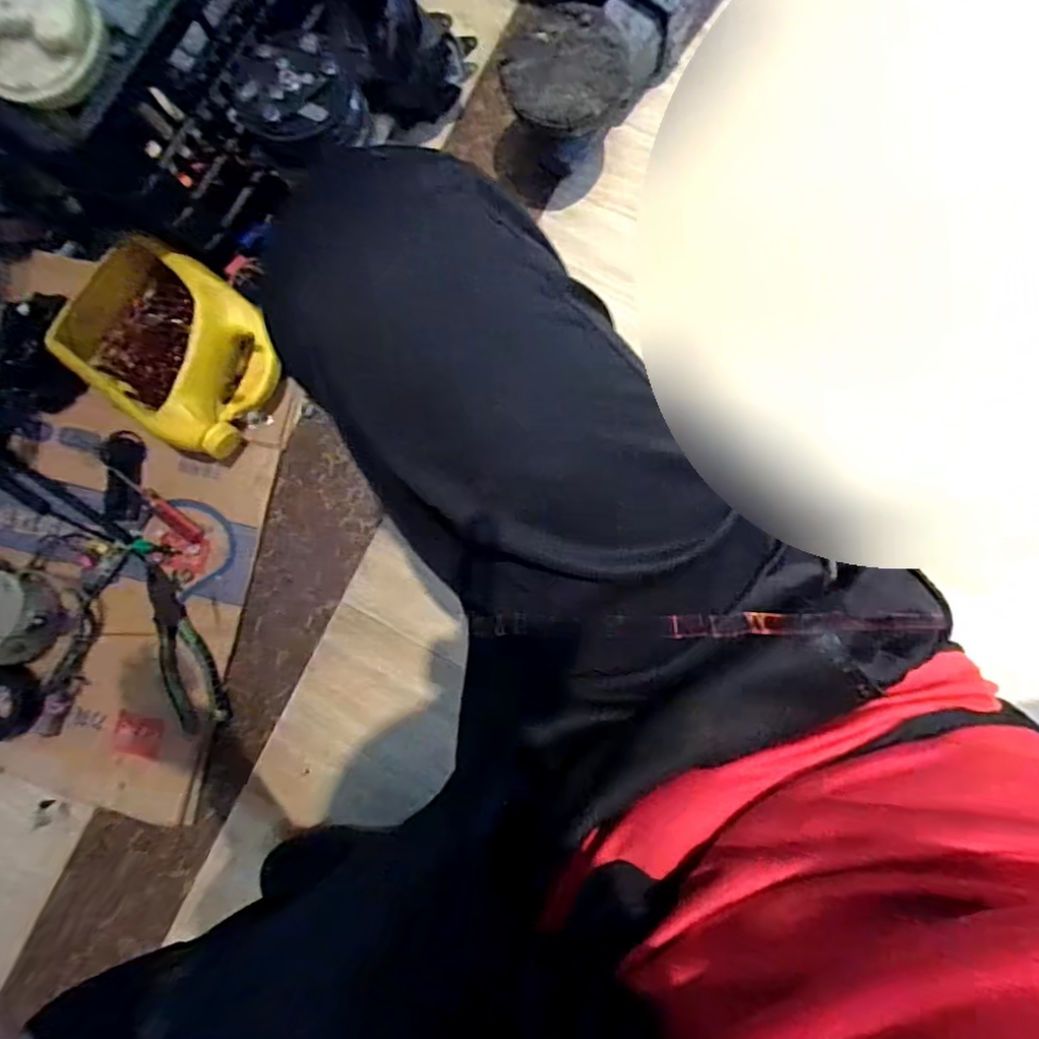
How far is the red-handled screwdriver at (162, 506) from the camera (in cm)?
79.3
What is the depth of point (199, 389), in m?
0.738
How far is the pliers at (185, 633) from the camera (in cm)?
76.5
